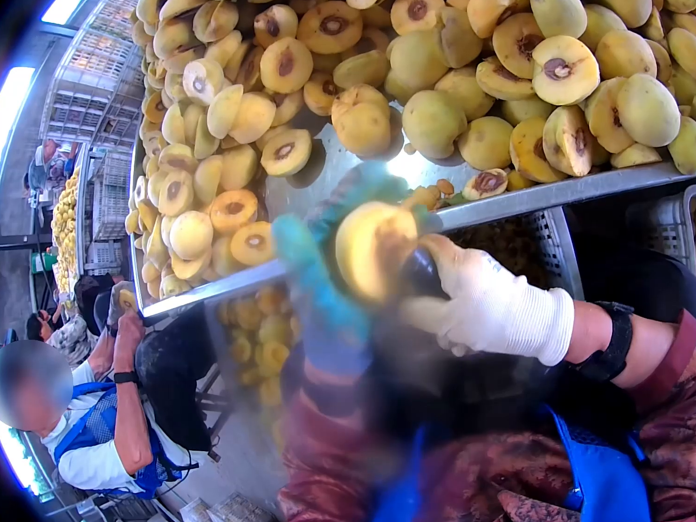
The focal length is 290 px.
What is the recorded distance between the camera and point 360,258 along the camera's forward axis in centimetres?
18.3

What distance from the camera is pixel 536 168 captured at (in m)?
0.203

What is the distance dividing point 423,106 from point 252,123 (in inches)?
7.91

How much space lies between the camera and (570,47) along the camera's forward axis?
0.413ft

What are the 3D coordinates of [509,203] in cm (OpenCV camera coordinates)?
(13.5, -5.1, 21.3)

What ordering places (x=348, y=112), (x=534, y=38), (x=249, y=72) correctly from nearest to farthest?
(x=534, y=38) < (x=348, y=112) < (x=249, y=72)

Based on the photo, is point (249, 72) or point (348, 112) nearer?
point (348, 112)

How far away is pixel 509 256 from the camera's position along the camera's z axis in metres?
0.544

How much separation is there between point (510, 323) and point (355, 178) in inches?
5.40

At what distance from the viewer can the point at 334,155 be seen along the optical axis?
0.337 m

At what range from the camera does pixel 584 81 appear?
12.9 cm

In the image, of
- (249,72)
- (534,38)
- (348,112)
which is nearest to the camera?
(534,38)

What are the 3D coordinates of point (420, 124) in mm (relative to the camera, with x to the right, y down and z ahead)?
(64, -130, 243)

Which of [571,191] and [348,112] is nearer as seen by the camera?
[571,191]

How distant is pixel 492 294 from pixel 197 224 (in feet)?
1.118

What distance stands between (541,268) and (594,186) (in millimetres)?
374

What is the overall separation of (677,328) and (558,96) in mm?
220

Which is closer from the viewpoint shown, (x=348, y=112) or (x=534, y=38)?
(x=534, y=38)

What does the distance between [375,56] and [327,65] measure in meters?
0.074

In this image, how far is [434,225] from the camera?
0.781ft

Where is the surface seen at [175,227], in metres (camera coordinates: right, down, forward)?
(-0.230, -0.044, 0.328)

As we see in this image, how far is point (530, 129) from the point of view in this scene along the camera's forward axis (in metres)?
0.202

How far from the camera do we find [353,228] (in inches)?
7.12
